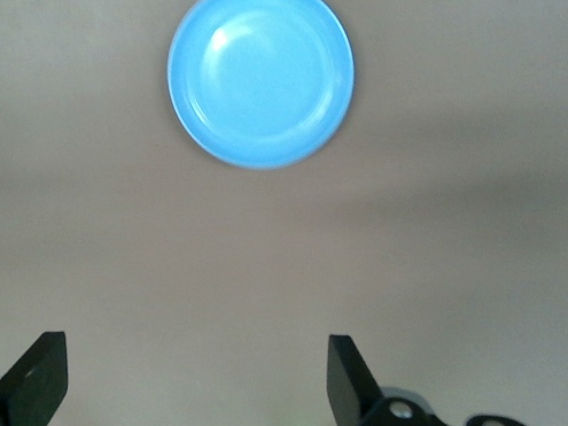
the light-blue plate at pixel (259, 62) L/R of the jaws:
right
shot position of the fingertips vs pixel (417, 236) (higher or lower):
lower
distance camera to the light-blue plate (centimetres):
49.2
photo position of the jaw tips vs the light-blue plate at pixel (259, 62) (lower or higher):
lower
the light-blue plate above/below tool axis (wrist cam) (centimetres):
15.3 up
